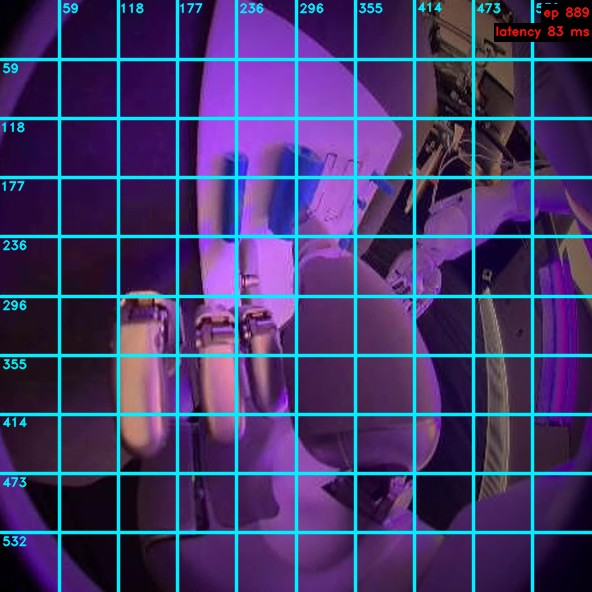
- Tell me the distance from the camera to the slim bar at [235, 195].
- It's 105 mm away.
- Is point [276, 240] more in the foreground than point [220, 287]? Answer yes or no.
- No.
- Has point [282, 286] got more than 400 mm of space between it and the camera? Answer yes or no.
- No.
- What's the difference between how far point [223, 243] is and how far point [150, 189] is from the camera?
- Estimated 65 mm.
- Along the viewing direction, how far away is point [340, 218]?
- The depth is 278 mm.
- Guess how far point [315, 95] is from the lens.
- Its depth is about 105 mm.
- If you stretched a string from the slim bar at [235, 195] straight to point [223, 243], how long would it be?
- Roughly 41 mm.
